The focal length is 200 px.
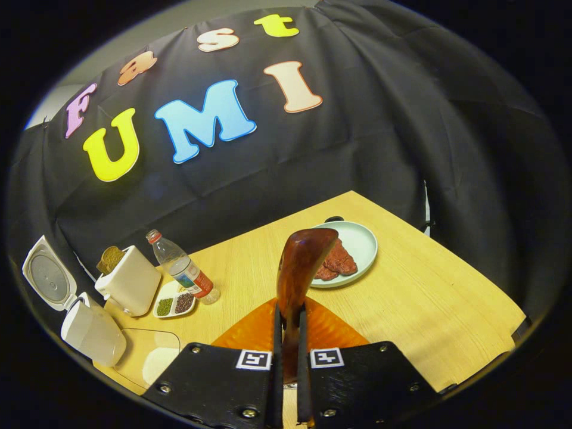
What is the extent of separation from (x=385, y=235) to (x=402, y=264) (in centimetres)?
10.4

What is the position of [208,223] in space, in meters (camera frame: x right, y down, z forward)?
(-0.307, 0.041, 0.719)

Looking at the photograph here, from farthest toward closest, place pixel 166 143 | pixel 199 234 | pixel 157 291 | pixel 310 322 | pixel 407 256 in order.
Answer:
pixel 199 234, pixel 166 143, pixel 157 291, pixel 407 256, pixel 310 322

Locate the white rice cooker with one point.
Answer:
[92,331]

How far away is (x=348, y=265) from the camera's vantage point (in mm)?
327

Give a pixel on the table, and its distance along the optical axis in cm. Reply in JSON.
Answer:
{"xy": [430, 298], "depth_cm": 20.5}

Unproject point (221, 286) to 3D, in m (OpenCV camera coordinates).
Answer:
(-0.161, 0.201, 0.424)

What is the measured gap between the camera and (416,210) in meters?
0.68

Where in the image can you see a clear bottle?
(181,266)

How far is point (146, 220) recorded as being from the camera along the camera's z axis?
66.7 cm

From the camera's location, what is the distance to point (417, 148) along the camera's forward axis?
0.52 meters

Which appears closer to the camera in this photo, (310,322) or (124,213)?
(310,322)

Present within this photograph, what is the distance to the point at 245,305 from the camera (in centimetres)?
34.4

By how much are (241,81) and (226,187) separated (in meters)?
0.48

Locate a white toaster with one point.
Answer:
(131, 286)

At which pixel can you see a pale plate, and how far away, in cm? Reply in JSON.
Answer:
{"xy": [361, 243], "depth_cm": 38.0}

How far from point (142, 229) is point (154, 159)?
35.3 centimetres

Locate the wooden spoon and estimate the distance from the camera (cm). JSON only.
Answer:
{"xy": [302, 263], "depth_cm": 9.5}

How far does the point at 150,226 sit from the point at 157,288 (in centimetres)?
33.9

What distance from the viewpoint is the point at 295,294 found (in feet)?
0.33

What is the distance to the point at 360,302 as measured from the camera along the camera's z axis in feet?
0.88

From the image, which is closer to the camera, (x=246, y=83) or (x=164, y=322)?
(x=164, y=322)

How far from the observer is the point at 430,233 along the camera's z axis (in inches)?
24.70
